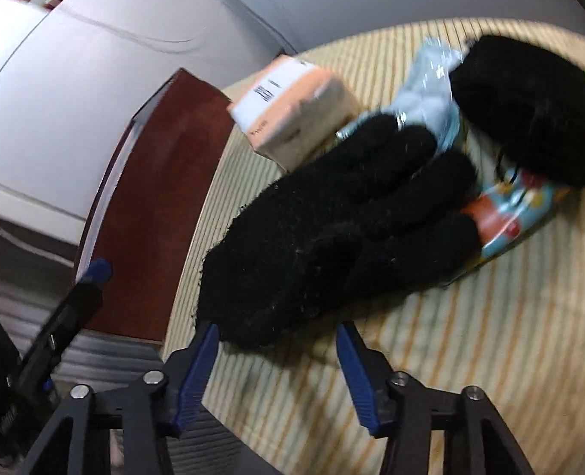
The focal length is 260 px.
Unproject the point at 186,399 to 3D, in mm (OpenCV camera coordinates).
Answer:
(-33, 50, 66)

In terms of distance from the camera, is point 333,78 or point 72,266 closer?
point 333,78

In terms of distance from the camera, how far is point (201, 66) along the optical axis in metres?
0.447

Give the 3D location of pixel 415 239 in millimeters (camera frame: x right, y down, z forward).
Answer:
(60, 0, 120)

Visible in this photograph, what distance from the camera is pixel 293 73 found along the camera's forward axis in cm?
18.5

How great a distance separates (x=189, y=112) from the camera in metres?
0.263

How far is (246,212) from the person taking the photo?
179 mm

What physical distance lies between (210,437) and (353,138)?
1011 millimetres

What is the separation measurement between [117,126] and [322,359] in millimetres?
460

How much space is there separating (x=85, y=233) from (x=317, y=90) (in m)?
0.383

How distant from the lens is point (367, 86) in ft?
0.635

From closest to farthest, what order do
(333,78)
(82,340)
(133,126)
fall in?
(333,78)
(133,126)
(82,340)

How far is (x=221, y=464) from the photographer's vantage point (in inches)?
29.56

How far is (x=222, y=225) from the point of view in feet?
0.815

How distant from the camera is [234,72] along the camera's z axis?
1.680 ft

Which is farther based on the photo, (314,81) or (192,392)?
(314,81)

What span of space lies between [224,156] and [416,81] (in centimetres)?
22.0
